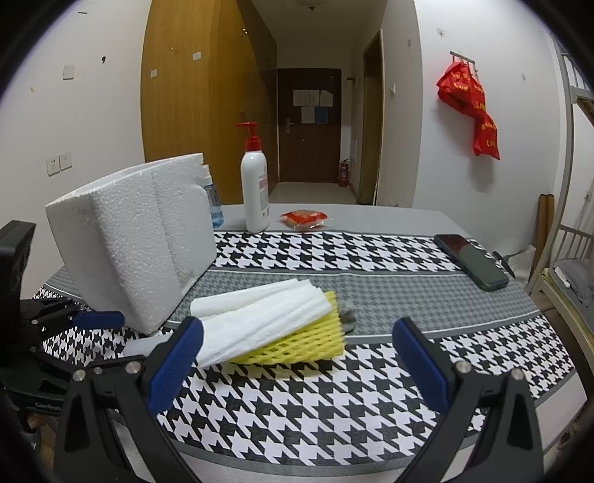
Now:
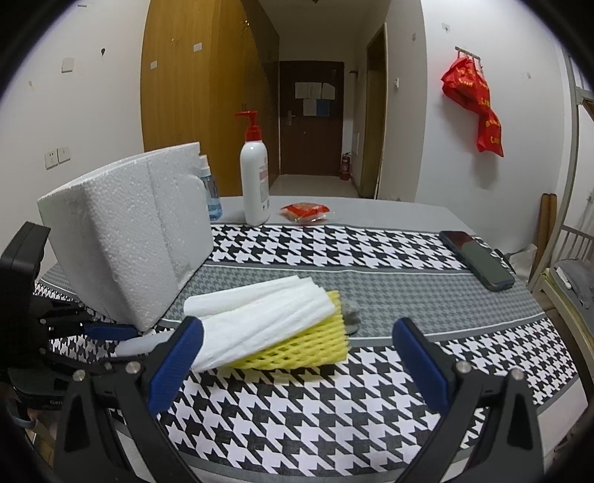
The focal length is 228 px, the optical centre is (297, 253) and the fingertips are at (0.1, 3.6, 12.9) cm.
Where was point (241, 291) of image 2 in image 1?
[244, 293]
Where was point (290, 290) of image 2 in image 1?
[290, 291]
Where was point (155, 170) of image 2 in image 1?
[160, 181]
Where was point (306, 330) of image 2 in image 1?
[305, 327]
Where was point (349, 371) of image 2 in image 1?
[346, 367]
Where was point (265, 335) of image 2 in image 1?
[267, 331]
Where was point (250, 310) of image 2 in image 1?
[252, 310]
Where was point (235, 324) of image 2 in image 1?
[238, 322]
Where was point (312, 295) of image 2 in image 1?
[310, 295]
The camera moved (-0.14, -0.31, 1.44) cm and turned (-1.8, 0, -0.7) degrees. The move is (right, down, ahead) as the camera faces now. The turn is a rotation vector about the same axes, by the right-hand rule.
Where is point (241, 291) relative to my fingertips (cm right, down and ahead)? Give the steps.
Match in image 1: (244, 293)
Lens distortion: small
With the camera's turn undone = (244, 293) rotated by (1.8, 0, 0.7) degrees = (244, 285)
Disparity in y = 285 − 291 = -6 px, too small to triangulate
Depth ≈ 19.1 cm
Right of the camera ≈ -4.8 cm
Down from the camera ≈ 3.3 cm
From the fingertips = (right, down, depth) − fingertips = (-4.8, 3.3, 19.1) − (0.1, 3.6, 12.9) = (-4.9, -0.3, 6.2) cm
If I closed now, would that point be between the fingertips? no
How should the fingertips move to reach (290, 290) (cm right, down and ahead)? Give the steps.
Match in image 1: (290, 291)
Lens distortion: small
With the camera's turn undone = (290, 291) rotated by (1.8, 0, 0.7) degrees = (290, 284)
Disparity in y = 284 − 290 = -6 px, too small to triangulate
Depth ≈ 17.7 cm
Right of the camera = (x − centre x) × depth ÷ focal length = (290 − 297) × 17.7 ÷ 228 = -0.5 cm
Down from the camera = (y − centre y) × depth ÷ focal length = (290 − 253) × 17.7 ÷ 228 = 2.9 cm
From the fingertips = (right, down, depth) − fingertips = (-0.5, 2.9, 17.7) − (0.1, 3.6, 12.9) = (-0.6, -0.7, 4.8) cm
If I closed now, would that point be between the fingertips? no
